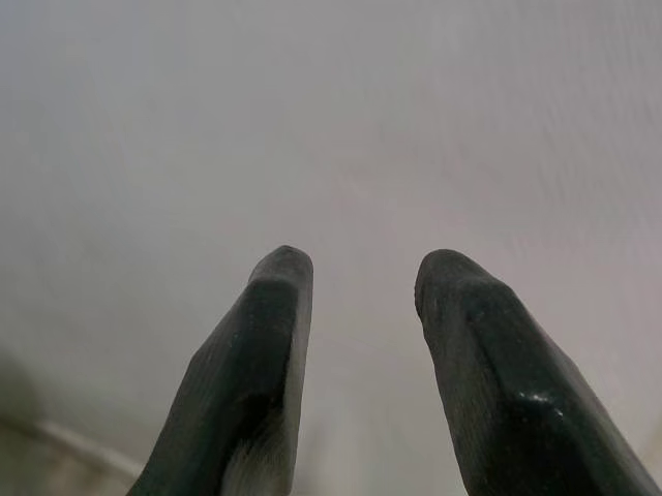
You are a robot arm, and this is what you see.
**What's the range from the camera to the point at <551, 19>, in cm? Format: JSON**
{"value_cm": 13.9}

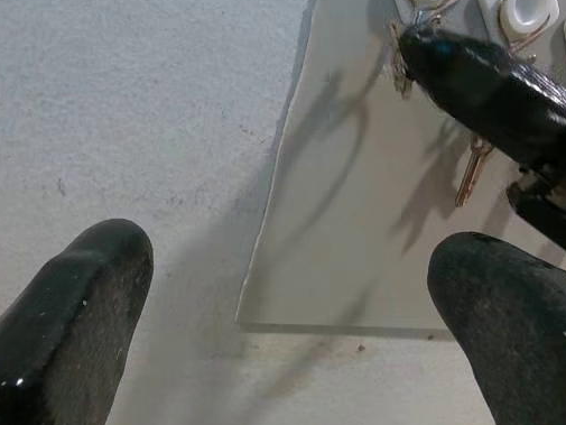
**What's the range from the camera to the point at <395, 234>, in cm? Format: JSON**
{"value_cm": 27.7}

